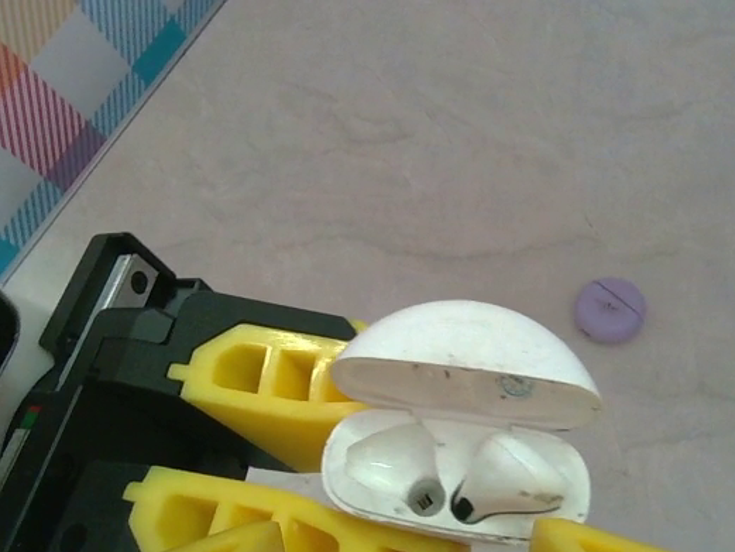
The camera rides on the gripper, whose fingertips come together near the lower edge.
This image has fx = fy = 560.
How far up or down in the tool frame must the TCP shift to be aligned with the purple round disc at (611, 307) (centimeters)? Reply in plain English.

In the gripper's frame, the vertical correction needed to align with the purple round disc at (611, 307) is 8.4 centimeters down.

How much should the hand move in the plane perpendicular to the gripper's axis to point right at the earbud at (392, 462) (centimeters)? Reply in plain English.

Roughly 0.2 centimeters to the left and 0.8 centimeters up.

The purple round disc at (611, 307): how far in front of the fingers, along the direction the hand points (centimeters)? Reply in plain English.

Looks like 30.6 centimeters.

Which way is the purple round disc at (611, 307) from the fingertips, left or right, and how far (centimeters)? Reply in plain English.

Roughly 15.4 centimeters to the right.

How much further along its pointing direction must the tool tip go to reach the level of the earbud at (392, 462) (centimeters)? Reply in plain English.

About 1.3 centimeters along the axis.

